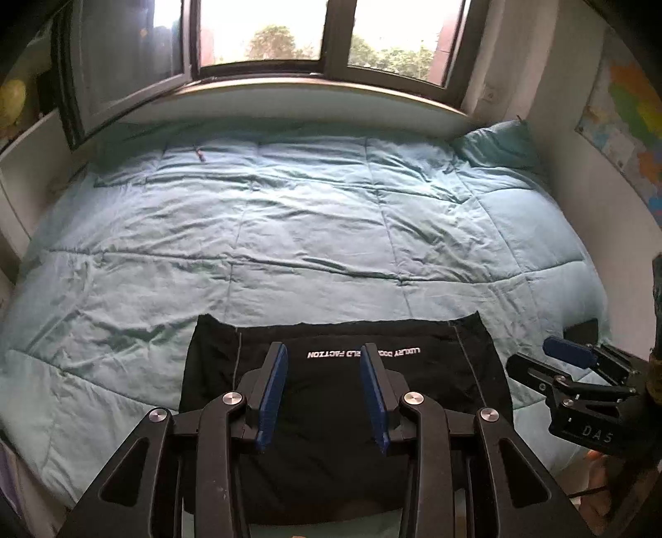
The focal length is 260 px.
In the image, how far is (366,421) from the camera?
29.8 centimetres

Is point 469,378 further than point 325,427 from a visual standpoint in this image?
Yes

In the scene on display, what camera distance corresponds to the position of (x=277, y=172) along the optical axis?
0.723 meters

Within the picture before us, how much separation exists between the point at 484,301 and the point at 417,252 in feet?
0.707

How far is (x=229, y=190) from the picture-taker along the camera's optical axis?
0.647 metres

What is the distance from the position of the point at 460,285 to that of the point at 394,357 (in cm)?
32.9

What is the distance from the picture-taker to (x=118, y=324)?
1.277 ft

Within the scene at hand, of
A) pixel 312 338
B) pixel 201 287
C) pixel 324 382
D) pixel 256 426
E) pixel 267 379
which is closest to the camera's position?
pixel 256 426

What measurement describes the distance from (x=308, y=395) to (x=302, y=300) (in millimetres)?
219

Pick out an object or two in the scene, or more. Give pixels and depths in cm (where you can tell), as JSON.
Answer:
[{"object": "window sill", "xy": [289, 80]}, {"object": "light teal quilt", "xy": [314, 231], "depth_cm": 61.2}, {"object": "teal pillow", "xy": [501, 144], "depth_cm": 70.2}, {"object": "black garment", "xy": [331, 397], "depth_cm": 31.5}]

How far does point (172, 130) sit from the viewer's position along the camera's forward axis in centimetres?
73.2

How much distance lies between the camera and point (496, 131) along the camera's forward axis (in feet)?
2.255

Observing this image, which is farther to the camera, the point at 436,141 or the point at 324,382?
the point at 436,141

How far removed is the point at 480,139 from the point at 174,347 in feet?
3.861

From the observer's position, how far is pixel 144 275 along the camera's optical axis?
1.541ft

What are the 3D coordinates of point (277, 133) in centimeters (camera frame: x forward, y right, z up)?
(79.7, -17.6, 53.5)

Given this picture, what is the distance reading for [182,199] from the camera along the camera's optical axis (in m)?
0.604

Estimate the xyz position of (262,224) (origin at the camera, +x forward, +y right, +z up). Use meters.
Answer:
(0.601, -0.156, 0.141)
